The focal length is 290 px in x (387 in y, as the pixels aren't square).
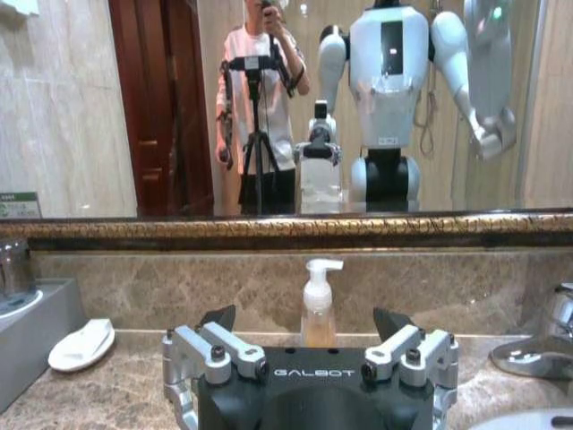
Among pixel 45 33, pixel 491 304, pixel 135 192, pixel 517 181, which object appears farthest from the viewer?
pixel 517 181

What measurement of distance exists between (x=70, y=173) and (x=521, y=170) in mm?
2416

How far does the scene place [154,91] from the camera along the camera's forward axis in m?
1.831

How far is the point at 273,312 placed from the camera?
53.1 centimetres

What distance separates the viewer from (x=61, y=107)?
0.878 m

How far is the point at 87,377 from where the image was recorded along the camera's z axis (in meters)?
0.493

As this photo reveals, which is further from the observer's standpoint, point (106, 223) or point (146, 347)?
point (146, 347)

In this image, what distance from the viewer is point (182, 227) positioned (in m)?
0.422

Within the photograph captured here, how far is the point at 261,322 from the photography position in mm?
541

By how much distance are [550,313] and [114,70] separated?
1347mm

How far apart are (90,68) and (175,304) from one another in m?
0.791

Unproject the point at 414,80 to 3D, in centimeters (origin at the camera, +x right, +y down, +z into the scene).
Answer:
(28.4, -23.4, 66.2)

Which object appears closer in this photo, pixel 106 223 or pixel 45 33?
pixel 106 223

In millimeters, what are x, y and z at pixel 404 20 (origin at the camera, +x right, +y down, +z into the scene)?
(255, -330, 648)

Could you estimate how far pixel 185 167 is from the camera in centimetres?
193.9

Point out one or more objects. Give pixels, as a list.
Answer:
- mirror [107,98]

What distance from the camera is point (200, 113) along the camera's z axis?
1.870m

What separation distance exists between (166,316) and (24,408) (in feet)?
0.719
